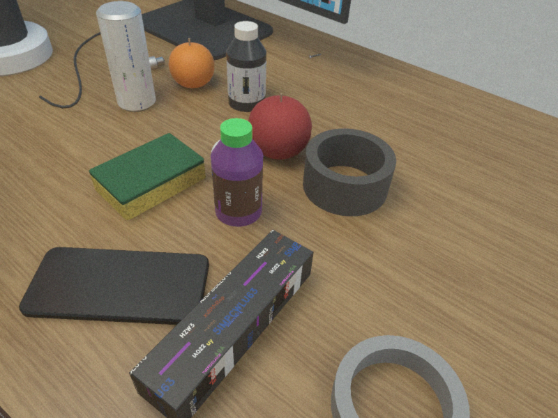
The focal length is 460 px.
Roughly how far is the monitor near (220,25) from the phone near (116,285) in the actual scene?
About 57.9 cm apart.
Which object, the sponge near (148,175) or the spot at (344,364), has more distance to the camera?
The sponge near (148,175) is the farther one.
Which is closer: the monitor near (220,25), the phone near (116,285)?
Pretty sure it's the phone.
